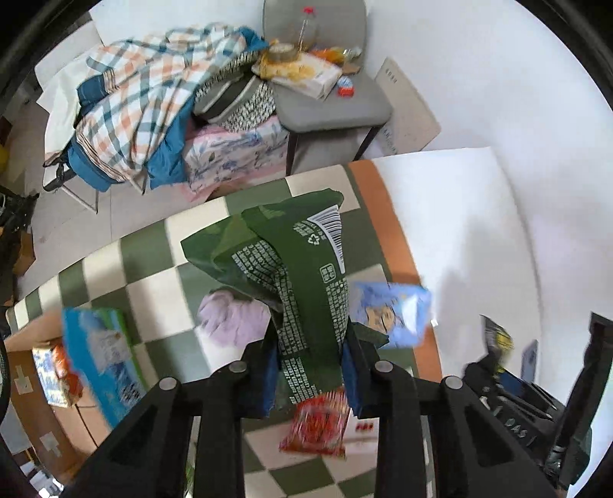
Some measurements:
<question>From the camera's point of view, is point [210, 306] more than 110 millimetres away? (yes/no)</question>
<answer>Yes.</answer>
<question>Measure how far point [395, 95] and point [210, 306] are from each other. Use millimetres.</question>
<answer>881</answer>
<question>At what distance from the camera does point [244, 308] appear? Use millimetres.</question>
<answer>224</answer>
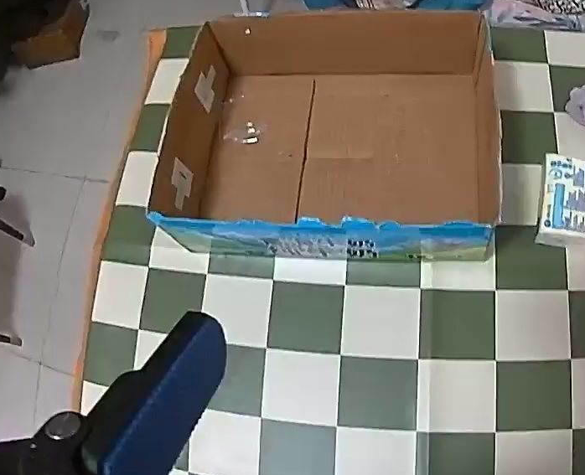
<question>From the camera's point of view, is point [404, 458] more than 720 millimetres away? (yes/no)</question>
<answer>No.</answer>
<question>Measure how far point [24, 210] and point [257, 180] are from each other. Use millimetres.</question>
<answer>1384</answer>
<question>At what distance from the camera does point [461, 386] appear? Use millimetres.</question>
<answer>497</answer>
